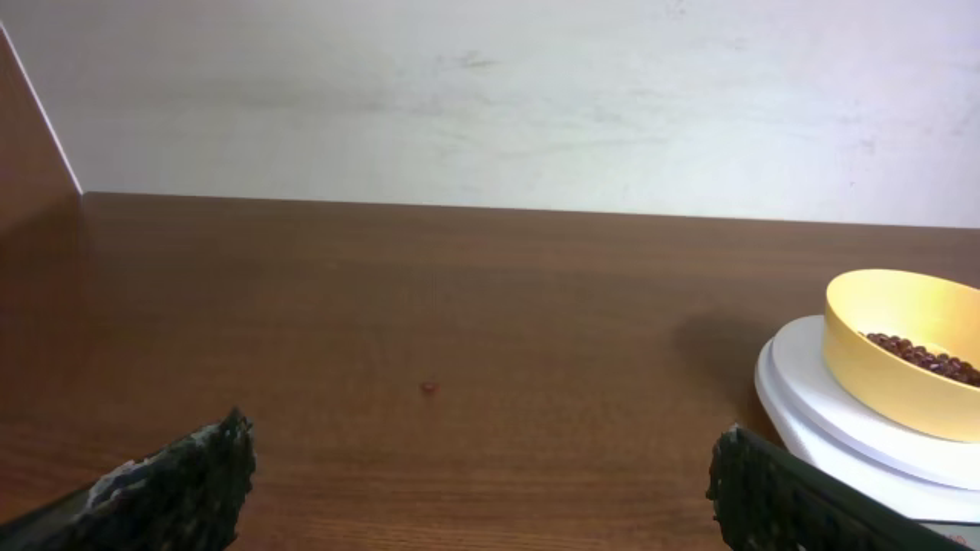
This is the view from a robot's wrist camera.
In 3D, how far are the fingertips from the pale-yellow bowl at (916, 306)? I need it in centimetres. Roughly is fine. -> 37cm
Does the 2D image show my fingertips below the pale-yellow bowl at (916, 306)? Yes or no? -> yes
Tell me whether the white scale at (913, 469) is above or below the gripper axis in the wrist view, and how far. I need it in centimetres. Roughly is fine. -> down: 14cm
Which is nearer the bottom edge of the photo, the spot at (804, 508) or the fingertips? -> the spot at (804, 508)
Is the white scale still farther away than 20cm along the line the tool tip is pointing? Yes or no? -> no
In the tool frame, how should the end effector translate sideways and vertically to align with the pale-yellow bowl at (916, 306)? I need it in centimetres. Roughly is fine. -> right: 28cm, down: 9cm
